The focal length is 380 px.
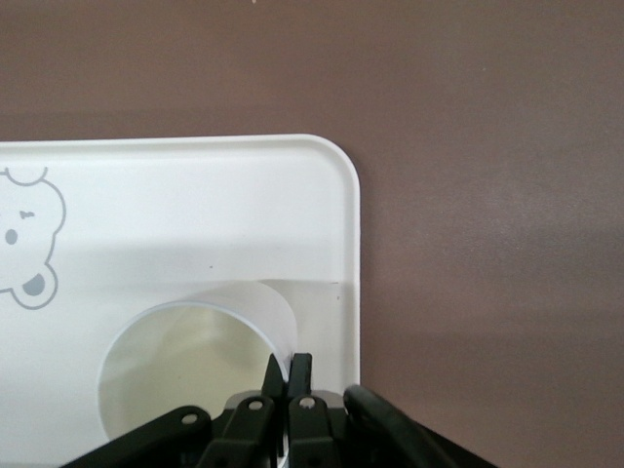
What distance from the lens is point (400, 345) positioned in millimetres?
222

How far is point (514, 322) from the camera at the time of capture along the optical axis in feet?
0.713

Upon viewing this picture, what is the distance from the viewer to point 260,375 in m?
0.216

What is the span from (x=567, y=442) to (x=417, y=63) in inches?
9.31

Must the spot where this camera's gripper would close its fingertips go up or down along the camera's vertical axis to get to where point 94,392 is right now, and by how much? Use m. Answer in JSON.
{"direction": "down", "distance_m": 0.039}

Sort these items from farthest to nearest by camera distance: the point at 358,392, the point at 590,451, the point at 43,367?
the point at 43,367
the point at 590,451
the point at 358,392

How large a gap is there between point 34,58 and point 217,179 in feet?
0.486

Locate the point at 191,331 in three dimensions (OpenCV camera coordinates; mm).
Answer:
(-66, 51, 203)

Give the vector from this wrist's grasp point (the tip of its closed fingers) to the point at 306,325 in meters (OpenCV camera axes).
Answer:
(0.006, -0.007, 0.059)

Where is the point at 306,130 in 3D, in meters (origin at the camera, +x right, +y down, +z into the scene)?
(-0.005, -0.064, 0.229)

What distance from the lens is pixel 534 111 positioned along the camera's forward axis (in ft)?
0.717

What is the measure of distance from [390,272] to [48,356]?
0.222 meters

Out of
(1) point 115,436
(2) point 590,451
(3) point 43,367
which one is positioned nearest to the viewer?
(1) point 115,436

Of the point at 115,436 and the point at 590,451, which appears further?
the point at 590,451

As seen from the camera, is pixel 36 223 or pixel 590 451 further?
pixel 36 223

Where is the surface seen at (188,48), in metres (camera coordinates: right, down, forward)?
(-0.079, -0.118, 0.235)

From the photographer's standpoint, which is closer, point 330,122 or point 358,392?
point 358,392

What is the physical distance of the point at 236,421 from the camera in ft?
0.353

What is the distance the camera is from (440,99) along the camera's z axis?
0.732 ft

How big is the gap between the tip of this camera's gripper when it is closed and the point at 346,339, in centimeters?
6.4

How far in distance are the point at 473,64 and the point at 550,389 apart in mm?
195

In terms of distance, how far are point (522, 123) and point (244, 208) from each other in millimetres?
171

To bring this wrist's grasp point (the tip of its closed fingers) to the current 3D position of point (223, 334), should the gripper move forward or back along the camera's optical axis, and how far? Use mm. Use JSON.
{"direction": "forward", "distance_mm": 50}

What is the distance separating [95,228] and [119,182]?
0.033 m

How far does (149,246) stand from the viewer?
232 millimetres

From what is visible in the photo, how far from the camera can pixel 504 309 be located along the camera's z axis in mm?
218

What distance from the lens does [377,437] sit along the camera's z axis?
0.101 metres
